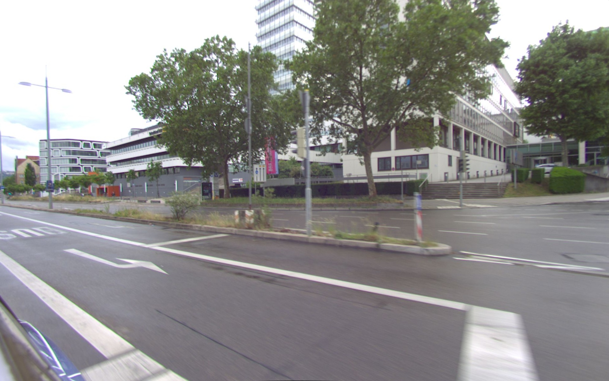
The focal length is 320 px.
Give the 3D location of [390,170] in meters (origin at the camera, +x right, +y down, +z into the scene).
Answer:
(11.06, -2.16, 38.33)

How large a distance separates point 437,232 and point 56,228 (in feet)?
66.4

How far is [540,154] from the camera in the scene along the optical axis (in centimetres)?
6409

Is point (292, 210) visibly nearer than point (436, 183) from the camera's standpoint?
Yes

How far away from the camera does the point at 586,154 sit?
5624 cm

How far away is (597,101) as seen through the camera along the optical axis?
30.8 m

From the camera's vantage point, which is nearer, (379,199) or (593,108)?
(379,199)

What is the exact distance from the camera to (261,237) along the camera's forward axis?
10.7m

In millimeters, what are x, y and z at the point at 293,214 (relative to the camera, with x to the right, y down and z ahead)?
(-458, 1900, 24579)

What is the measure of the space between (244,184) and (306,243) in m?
51.1

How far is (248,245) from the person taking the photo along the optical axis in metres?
10.7

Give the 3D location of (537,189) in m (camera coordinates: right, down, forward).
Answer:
(20.97, -0.04, 27.94)

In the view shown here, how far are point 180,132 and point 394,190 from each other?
22.9 metres

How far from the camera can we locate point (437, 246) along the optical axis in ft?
24.7

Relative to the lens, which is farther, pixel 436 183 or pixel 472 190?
pixel 436 183

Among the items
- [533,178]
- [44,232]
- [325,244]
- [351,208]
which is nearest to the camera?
[325,244]

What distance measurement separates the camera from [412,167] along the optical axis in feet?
120

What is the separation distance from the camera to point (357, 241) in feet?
28.9

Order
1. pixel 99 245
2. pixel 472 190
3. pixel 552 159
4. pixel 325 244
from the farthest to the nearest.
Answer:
pixel 552 159
pixel 472 190
pixel 99 245
pixel 325 244

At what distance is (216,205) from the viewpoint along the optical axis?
34.0m

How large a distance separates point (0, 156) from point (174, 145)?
4848cm

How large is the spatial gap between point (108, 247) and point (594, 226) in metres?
17.2

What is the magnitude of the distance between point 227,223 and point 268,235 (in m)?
2.18
